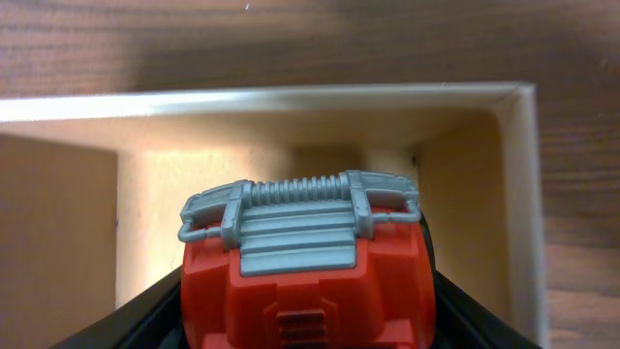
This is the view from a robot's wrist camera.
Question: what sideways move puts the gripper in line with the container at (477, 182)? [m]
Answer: Right: 0.056 m

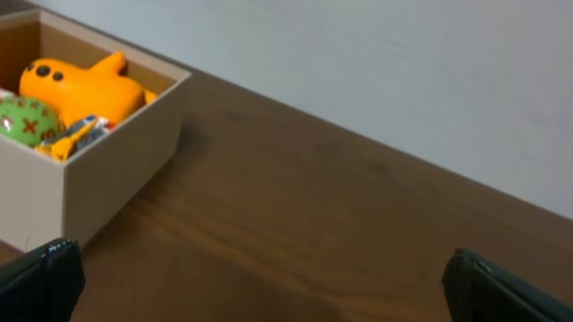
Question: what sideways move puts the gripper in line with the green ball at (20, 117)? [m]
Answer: Left: 0.185 m

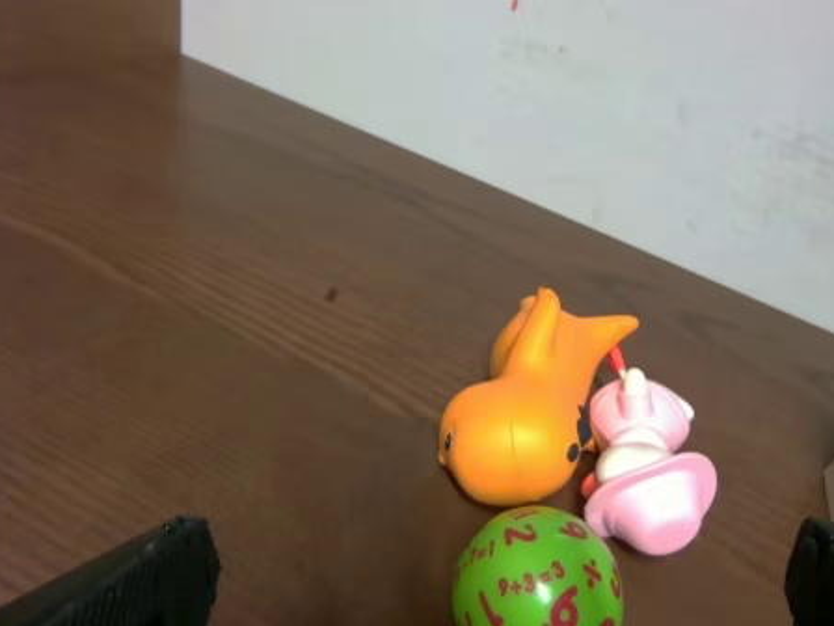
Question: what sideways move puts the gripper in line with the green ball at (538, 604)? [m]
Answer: Right: 0.017 m

